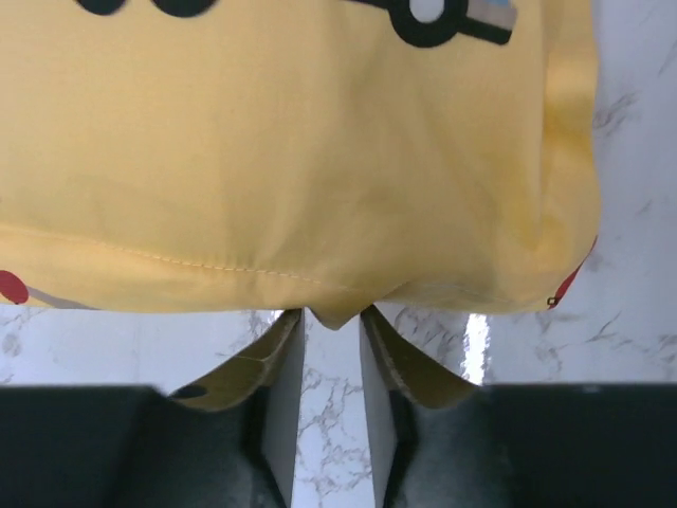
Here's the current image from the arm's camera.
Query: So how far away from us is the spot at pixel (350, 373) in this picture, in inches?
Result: About 7.3in
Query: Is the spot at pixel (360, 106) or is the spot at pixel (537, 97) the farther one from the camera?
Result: The spot at pixel (537, 97)
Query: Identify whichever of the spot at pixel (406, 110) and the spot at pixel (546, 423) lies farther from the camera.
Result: The spot at pixel (406, 110)
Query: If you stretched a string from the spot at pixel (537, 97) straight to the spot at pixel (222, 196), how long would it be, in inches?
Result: About 4.9in
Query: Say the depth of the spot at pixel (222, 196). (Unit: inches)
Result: About 4.8in
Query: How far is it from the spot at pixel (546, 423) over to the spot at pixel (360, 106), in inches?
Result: About 4.4in
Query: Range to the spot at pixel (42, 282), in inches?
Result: About 5.4in
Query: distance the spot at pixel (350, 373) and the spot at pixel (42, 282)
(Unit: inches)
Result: About 4.9in
